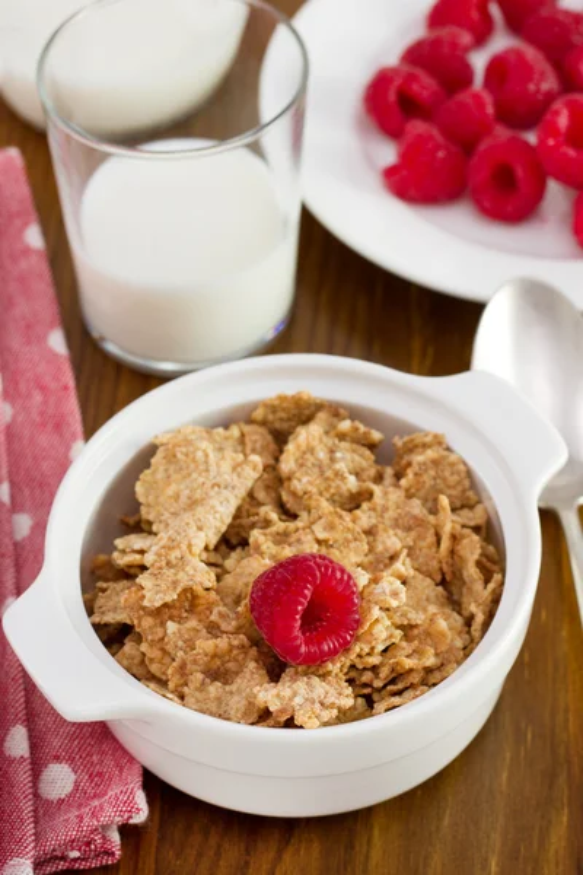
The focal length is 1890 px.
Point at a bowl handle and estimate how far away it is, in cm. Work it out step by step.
Location: (507, 425)
Endpoints: (455, 375), (557, 471)
Apparent span = sqrt((557 - 455)^2 + (471 - 375)^2) = 140 px
Actual span: about 3.2 cm
Depth = focal length * actual span / apparent span = 1890 * 3.2 / 140 = 43.2 cm
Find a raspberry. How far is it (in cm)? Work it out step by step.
Location: (306, 608)
Endpoints: (273, 566), (340, 652)
Apparent span = sqrt((340 - 273)^2 + (652 - 566)^2) = 109 px
Actual span: about 2.3 cm
Depth = focal length * actual span / apparent span = 1890 * 2.3 / 109 = 39.9 cm
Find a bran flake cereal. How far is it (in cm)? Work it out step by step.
Location: (277, 521)
Endpoints: (85, 597), (490, 544)
Apparent span = sqrt((490 - 85)^2 + (597 - 544)^2) = 408 px
Actual span: about 9.1 cm
Depth = focal length * actual span / apparent span = 1890 * 9.1 / 408 = 42.2 cm
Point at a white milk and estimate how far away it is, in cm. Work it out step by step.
Location: (185, 255)
Endpoints: (75, 253), (293, 258)
Apparent span = sqrt((293 - 75)^2 + (258 - 253)^2) = 218 px
Actual span: about 5.7 cm
Depth = focal length * actual span / apparent span = 1890 * 5.7 / 218 = 49.4 cm
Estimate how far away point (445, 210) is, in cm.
52.8
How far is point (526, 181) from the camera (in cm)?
51.4
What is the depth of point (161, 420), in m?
0.440
